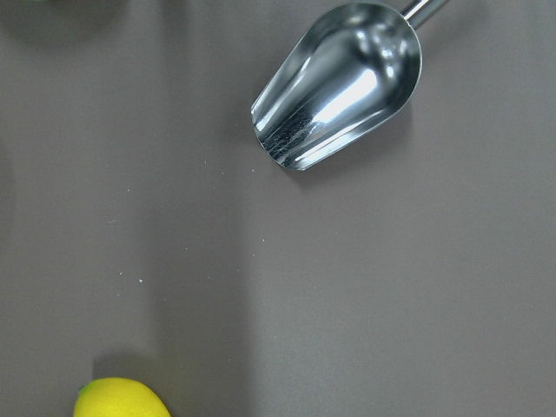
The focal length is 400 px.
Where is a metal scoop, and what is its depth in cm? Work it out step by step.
Location: (340, 84)
Endpoints: (306, 33), (397, 111)
Span in pixels = sqrt((397 - 306)**2 + (111 - 33)**2) = 120 px
Physical span ~ 9.5 cm
Distance = focal length * physical span / span in pixels = 400 * 9.5 / 120 = 31.7 cm
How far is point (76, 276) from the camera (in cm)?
36.9
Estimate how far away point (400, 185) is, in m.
0.348
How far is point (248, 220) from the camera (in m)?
0.357
